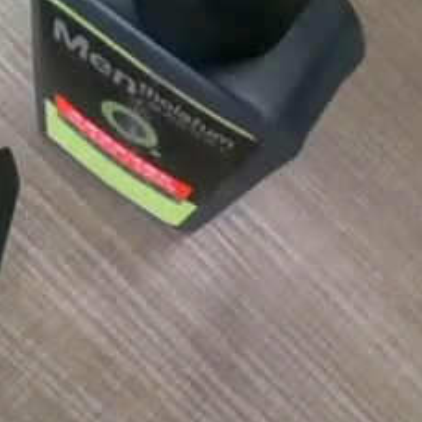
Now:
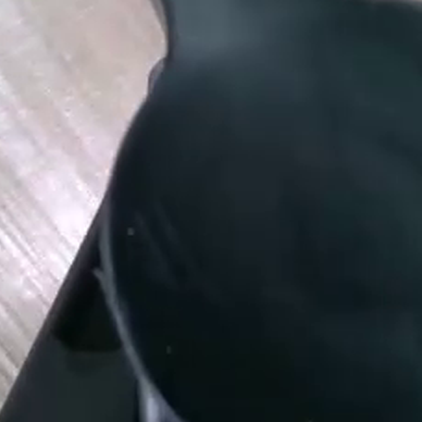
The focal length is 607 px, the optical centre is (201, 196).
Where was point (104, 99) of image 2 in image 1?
out of view
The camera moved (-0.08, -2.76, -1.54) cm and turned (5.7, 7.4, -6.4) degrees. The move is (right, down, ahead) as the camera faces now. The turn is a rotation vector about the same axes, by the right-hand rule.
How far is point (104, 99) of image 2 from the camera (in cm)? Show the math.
Match in image 1: out of view, so can't triangulate
Estimated depth: about 24.6 cm
